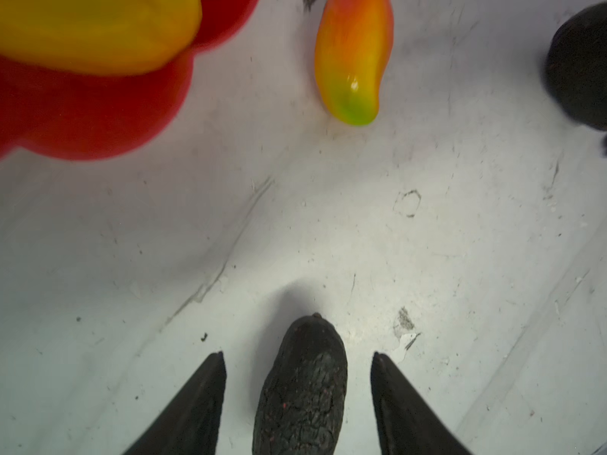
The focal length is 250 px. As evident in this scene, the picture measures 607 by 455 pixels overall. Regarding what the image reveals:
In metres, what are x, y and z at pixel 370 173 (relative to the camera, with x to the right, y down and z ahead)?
(0.051, -0.039, 0.196)

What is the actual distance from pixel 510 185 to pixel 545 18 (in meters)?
0.145

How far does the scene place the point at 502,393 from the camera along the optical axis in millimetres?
218

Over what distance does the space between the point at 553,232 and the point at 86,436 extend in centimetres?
38.4

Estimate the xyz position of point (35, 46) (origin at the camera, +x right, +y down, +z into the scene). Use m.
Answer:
(-0.135, -0.086, 0.126)

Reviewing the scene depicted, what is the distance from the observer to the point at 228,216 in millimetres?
177

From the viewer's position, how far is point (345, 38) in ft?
0.483

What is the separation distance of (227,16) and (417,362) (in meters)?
0.251

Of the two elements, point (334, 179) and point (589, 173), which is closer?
point (334, 179)

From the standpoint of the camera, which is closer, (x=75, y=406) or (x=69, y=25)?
(x=69, y=25)

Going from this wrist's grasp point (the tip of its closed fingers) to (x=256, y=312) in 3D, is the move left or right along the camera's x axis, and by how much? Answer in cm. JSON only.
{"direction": "left", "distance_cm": 3.2}

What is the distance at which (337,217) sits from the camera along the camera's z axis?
0.192 meters

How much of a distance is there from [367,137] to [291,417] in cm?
17.9

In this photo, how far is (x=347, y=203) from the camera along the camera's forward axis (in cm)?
19.3

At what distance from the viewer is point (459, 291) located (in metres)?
0.211

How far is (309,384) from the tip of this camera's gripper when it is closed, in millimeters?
59

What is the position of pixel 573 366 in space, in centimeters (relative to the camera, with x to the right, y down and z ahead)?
(24.2, 11.6, 23.2)

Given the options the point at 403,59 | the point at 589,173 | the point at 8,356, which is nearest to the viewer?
the point at 8,356

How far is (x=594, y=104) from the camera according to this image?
20.3 centimetres

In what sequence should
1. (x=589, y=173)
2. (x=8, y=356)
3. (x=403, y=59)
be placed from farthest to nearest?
(x=589, y=173) → (x=403, y=59) → (x=8, y=356)

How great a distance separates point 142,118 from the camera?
126mm

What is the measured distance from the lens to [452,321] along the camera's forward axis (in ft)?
0.687

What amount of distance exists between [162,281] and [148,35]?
13.2 centimetres

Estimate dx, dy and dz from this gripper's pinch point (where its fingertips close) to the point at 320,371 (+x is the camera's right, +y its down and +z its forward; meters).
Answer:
(0.011, 0.027, 0.052)

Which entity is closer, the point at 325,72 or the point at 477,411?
the point at 325,72

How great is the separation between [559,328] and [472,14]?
0.867 ft

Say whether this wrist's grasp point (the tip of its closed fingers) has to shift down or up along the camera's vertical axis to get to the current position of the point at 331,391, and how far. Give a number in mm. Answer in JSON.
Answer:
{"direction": "down", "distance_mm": 37}
